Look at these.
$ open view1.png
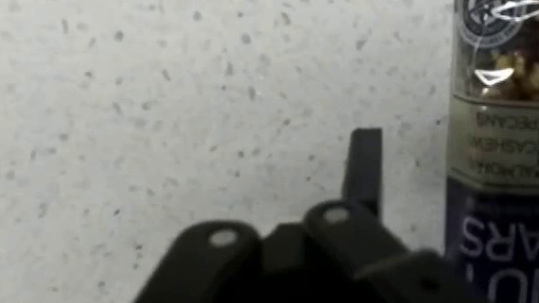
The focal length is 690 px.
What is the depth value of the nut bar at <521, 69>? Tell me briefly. Looks like 16.1 centimeters.
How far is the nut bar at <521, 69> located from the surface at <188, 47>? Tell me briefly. Roughly 9.0 centimeters in a straight line.
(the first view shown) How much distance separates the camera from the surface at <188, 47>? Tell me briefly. 19.4 centimeters.
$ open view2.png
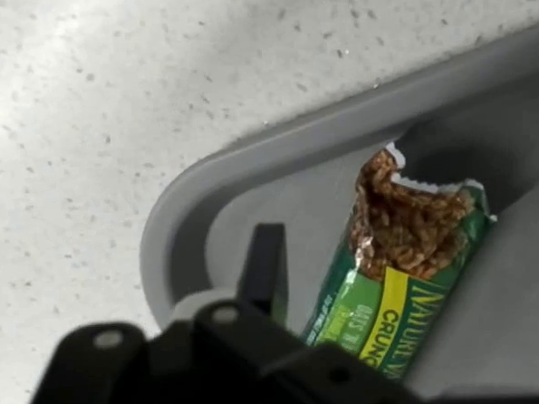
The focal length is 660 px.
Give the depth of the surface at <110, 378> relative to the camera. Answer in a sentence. I'd say 10.1 centimeters.
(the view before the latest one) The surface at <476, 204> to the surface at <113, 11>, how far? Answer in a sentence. My estimate is 11.0 centimeters.
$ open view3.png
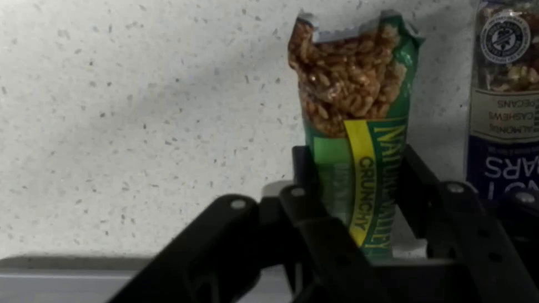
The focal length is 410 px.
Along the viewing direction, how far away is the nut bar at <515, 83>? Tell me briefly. 17.5 centimeters from the camera.
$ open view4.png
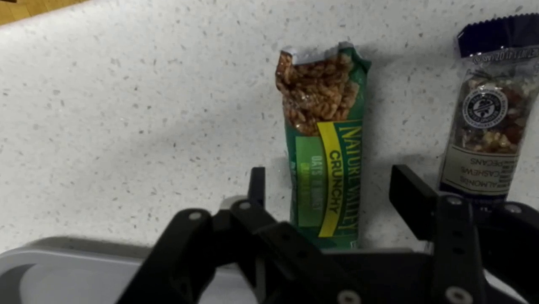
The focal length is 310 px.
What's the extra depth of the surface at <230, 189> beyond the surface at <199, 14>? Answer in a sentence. It's 3.4 centimeters farther away.
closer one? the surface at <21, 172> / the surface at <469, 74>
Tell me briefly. The surface at <469, 74>, by the look of it.
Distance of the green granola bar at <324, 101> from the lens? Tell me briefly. Somewhere near 14.7 centimeters.
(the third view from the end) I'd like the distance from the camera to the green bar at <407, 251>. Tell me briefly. About 21.2 centimeters from the camera.
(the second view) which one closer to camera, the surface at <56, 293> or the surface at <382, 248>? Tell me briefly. The surface at <382, 248>, I think.
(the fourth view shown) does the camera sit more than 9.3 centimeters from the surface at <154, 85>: yes
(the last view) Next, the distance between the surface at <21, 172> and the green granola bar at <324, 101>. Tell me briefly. roughly 19.3 centimeters
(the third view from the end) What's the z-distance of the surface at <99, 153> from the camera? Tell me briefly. 25.6 centimeters or so.
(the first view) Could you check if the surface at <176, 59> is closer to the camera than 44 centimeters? yes
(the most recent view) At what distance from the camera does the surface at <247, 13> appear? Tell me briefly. Somewhere near 15.8 centimeters.
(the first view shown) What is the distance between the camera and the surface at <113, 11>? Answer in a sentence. Its depth is about 19.6 centimeters.
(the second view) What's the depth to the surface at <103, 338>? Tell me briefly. Somewhere near 11.2 centimeters.
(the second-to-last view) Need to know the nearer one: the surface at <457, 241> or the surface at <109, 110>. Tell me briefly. The surface at <457, 241>, it seems.
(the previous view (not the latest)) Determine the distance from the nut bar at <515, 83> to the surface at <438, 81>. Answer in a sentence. The distance is about 3.2 centimeters.
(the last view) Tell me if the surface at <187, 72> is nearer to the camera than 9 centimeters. no
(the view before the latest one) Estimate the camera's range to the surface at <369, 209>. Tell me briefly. Depth: 15.5 centimeters.
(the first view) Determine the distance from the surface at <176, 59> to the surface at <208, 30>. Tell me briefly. About 1.2 centimeters.
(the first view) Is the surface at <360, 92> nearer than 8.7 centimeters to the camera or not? no
